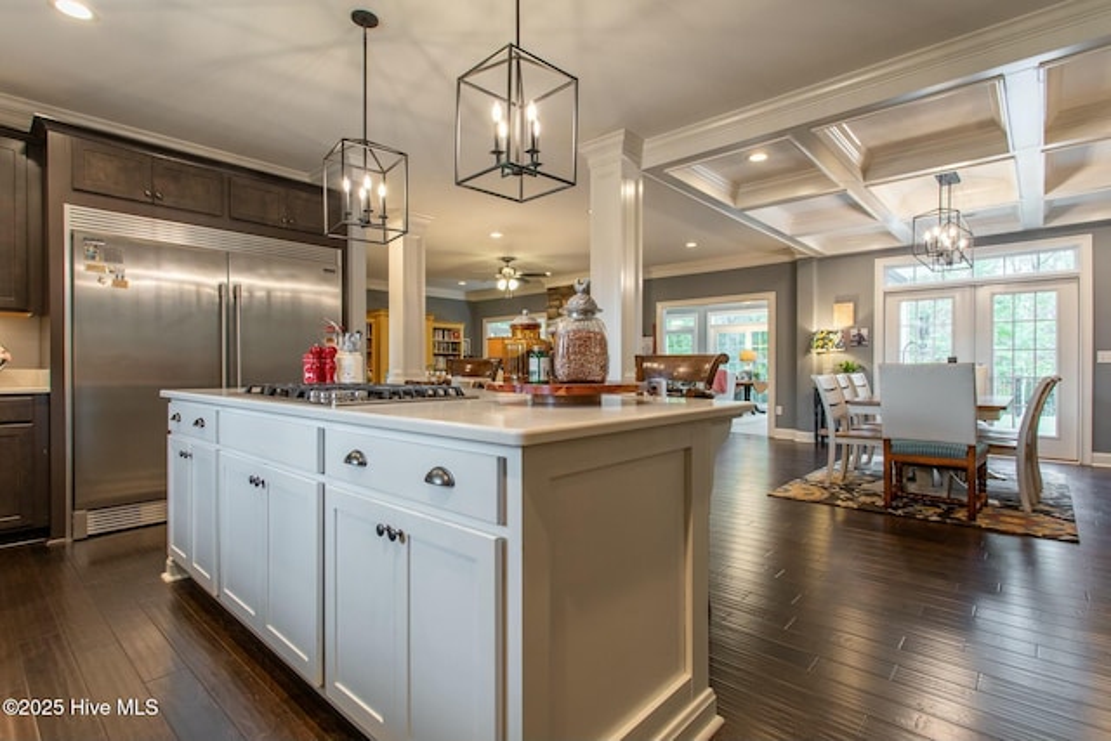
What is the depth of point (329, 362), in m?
2.450
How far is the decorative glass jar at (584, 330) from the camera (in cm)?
154.9
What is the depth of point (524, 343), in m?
1.702
